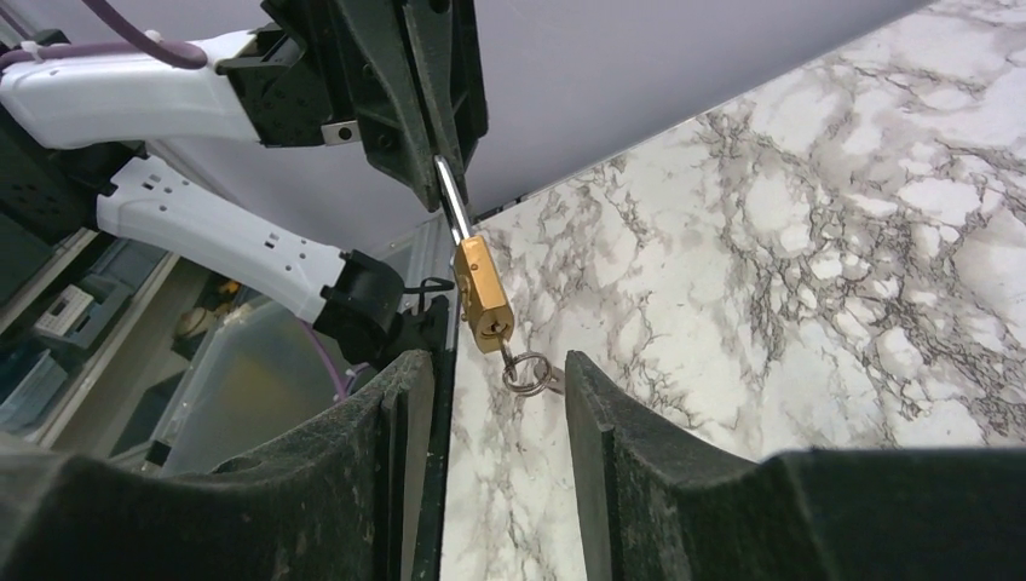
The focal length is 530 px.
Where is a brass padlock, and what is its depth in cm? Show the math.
Location: (482, 293)
Edge pixels: (461, 243), (500, 345)
Span in the image = √((500 - 461)² + (345 - 243)²) = 109 px
Real span ≈ 3.5 cm
Distance = focal length × real span / span in the image = 530 × 3.5 / 109 = 17.0 cm
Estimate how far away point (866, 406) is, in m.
0.336
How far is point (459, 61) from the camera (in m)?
0.234
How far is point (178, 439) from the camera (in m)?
0.778
